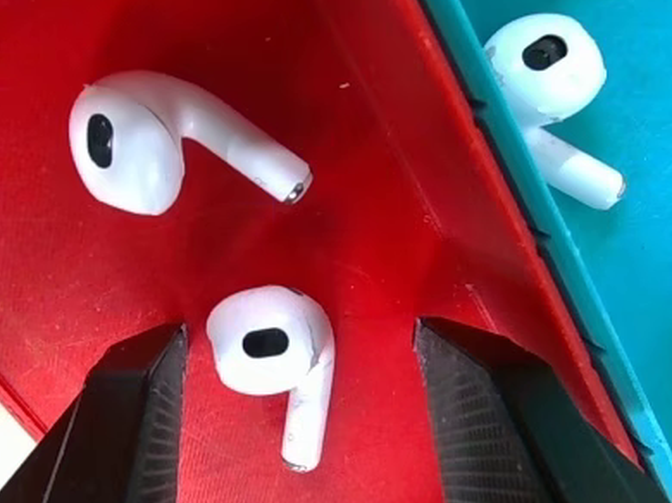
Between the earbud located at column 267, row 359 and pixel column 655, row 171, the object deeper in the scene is pixel column 655, row 171.
